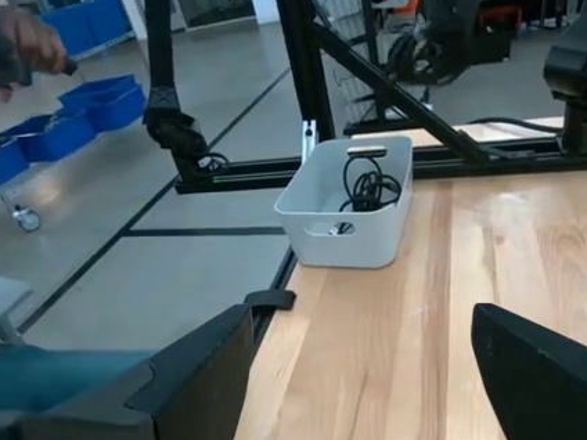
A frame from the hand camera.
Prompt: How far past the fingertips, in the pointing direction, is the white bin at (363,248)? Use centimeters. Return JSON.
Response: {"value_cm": 36.8}

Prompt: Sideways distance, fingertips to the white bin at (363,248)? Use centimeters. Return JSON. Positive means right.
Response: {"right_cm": 4.1}

